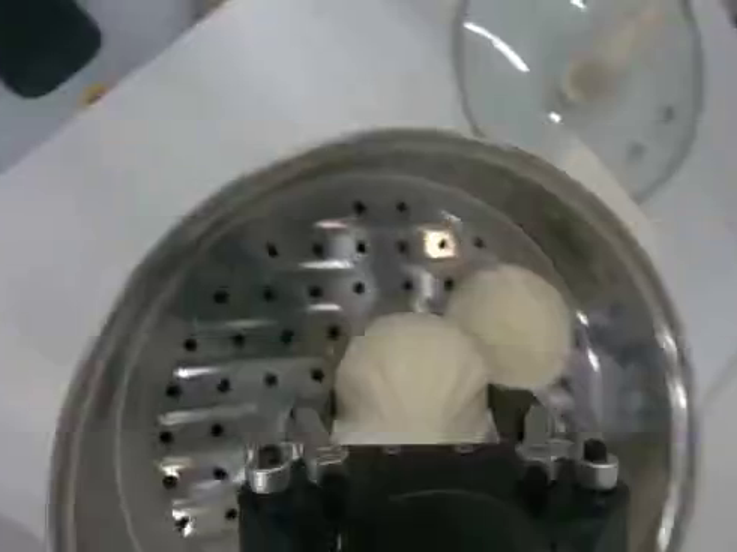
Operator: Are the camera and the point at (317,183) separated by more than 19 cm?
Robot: yes
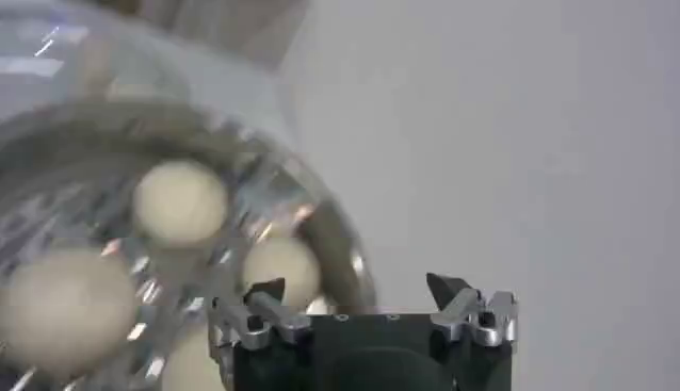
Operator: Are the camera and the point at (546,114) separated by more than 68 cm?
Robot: no
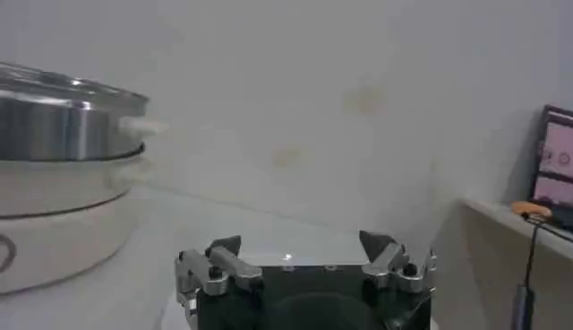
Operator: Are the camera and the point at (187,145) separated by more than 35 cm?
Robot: yes
